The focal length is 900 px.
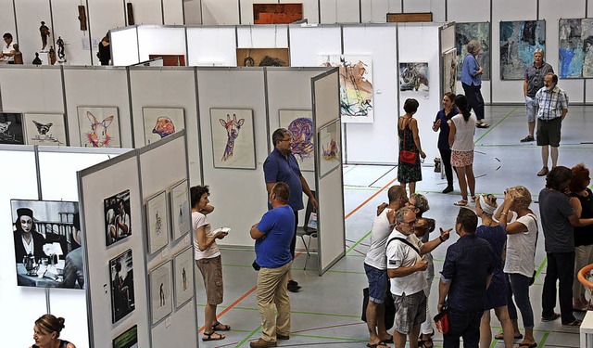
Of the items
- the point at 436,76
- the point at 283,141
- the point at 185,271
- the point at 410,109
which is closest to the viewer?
the point at 185,271

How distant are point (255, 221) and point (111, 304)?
5.92m

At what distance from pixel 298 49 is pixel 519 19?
716 centimetres

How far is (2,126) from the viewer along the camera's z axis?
13.7 m

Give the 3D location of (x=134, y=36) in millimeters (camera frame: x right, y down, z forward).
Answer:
(-3477, -2949, 19391)

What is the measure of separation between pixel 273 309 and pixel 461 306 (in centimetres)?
232

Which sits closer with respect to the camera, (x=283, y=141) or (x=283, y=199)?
(x=283, y=199)

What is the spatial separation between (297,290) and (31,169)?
4.54 meters

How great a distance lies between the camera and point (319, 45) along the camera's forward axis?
688 inches

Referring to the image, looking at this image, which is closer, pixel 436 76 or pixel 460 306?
pixel 460 306

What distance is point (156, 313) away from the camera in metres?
7.76

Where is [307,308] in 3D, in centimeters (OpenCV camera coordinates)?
(12, 155, 1043)

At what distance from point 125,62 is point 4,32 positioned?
392 inches

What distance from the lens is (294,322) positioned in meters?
10.0

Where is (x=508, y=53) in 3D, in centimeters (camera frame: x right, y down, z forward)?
(526, -299, 2241)

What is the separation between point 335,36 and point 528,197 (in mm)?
9239

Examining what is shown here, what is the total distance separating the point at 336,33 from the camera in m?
17.3

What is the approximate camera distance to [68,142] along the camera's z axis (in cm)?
1362

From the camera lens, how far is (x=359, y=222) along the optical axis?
13.8 meters

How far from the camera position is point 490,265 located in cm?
763

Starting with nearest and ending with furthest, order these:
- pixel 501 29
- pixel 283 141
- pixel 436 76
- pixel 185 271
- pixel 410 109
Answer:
pixel 185 271 < pixel 283 141 < pixel 410 109 < pixel 436 76 < pixel 501 29

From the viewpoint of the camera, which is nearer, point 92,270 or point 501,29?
point 92,270

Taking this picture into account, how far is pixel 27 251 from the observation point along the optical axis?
288 inches
